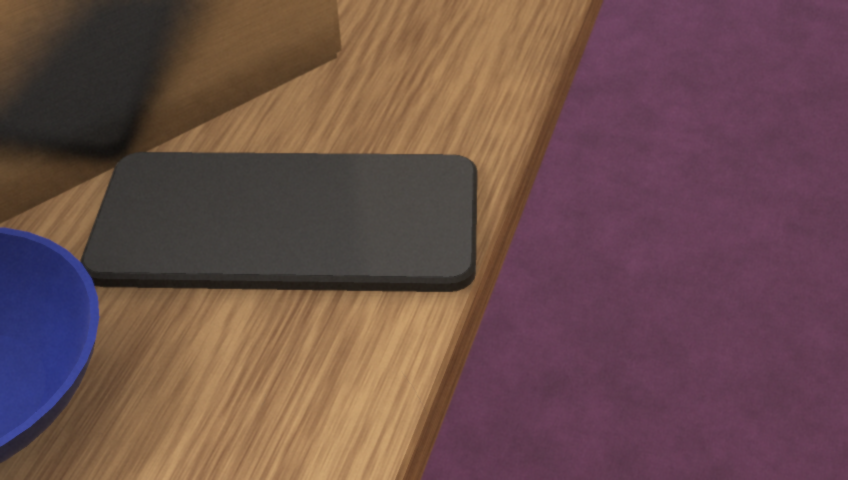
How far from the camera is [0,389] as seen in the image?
397mm

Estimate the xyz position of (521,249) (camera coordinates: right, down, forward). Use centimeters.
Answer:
(13.8, 1.3, 154.1)

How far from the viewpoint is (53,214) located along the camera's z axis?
0.469 metres

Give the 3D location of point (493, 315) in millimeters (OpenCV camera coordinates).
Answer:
(93, 101, 1456)

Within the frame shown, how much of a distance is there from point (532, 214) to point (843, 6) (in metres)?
0.787

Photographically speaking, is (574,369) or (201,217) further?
(574,369)

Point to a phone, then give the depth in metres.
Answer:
(287, 222), 0.449 metres

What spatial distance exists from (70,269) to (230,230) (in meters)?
0.071

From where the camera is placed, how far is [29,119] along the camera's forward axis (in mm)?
447

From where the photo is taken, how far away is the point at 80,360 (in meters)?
0.366

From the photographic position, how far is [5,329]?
0.416m

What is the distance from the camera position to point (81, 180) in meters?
0.481

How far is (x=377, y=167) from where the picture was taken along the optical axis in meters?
0.472

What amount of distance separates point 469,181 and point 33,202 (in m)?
0.188

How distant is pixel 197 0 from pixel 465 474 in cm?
90.9

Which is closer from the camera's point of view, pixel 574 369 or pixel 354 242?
pixel 354 242

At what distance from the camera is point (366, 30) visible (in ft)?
1.838

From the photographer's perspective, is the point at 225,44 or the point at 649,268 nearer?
the point at 225,44
